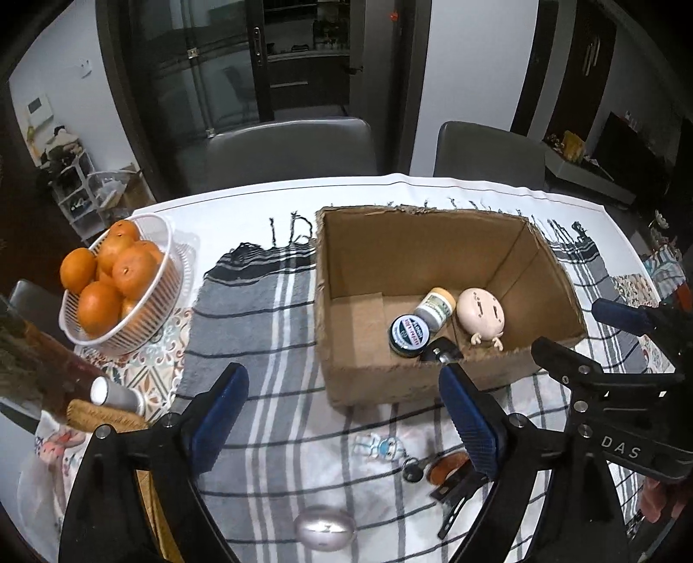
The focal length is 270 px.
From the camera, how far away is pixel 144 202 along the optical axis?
1.214 meters

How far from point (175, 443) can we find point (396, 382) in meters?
0.149

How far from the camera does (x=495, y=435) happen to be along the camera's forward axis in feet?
0.211

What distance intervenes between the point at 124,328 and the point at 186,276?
146mm

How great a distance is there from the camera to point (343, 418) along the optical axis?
0.888 ft

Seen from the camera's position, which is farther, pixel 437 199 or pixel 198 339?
pixel 437 199

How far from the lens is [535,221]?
1.522 ft

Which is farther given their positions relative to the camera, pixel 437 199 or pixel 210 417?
pixel 437 199

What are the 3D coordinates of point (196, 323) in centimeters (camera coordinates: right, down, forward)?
(-20.2, 4.0, 32.6)

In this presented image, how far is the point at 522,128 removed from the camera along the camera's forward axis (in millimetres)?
2010

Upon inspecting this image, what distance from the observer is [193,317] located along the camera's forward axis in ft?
1.082

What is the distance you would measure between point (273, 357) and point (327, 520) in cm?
19.9

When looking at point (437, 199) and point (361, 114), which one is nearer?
point (437, 199)

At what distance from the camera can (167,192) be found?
1.346m

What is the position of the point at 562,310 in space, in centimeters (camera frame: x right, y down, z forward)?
(21.4, 1.6, 19.5)

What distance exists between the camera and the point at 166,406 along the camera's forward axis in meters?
0.266

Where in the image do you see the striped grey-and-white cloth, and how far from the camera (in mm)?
[260,329], 329 mm

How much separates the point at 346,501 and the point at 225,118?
1579 millimetres
